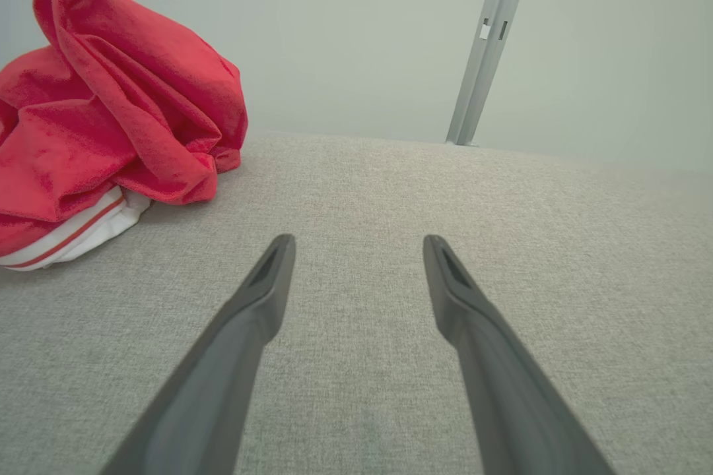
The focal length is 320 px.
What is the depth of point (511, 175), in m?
0.33
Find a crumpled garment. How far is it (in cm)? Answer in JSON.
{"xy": [99, 125], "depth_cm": 19.2}
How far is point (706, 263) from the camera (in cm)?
24.9
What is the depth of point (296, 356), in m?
0.17
